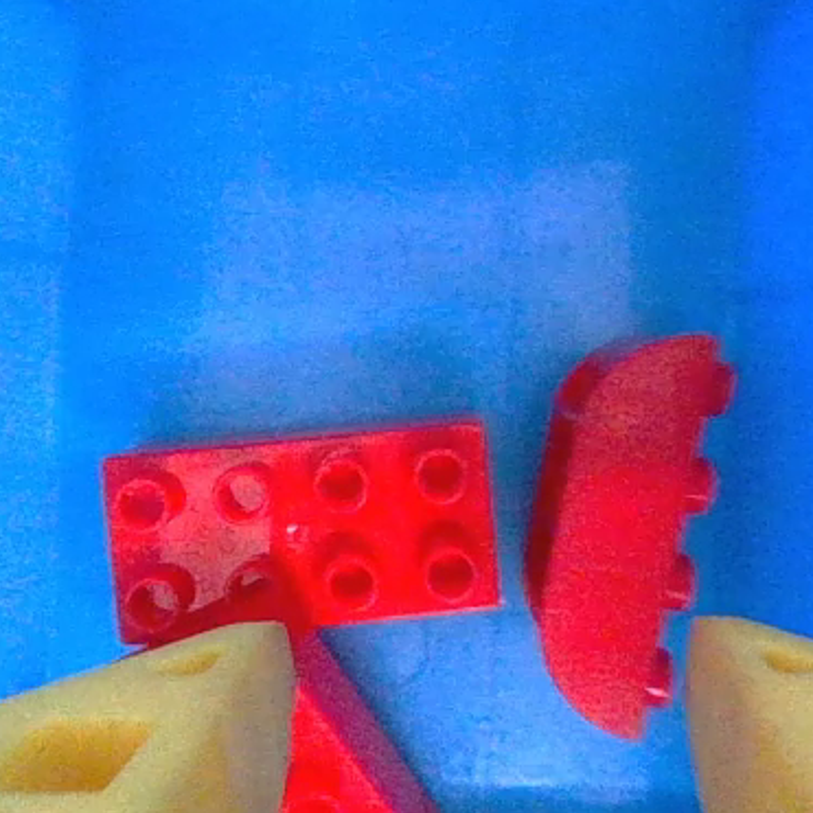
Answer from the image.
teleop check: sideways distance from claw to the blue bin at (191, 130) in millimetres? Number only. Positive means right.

-55

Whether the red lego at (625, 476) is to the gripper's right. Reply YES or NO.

YES

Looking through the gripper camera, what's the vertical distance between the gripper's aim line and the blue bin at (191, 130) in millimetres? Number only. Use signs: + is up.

39

